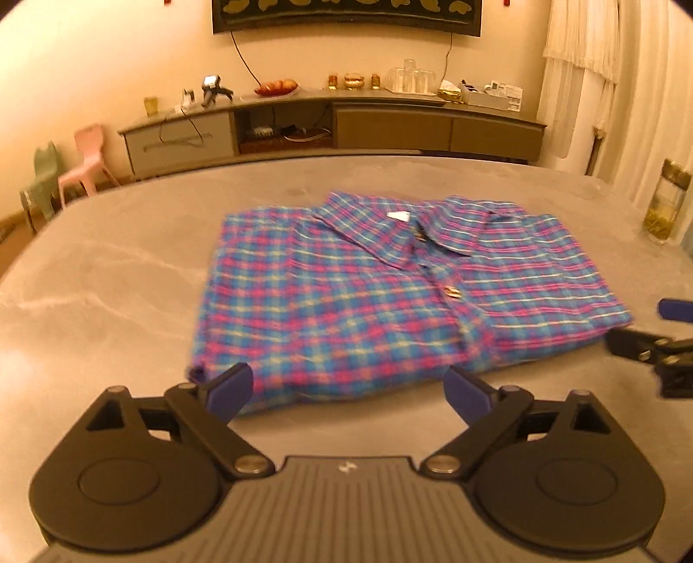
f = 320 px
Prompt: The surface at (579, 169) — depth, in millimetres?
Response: That's 1508 millimetres.

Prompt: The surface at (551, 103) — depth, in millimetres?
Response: That's 1394 millimetres.

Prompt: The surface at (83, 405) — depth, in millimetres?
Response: That's 198 millimetres.

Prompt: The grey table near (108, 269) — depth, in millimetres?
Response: That's 332 millimetres.

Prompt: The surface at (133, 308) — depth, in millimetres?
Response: That's 284 millimetres.

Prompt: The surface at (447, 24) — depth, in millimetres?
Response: That's 1240 millimetres.

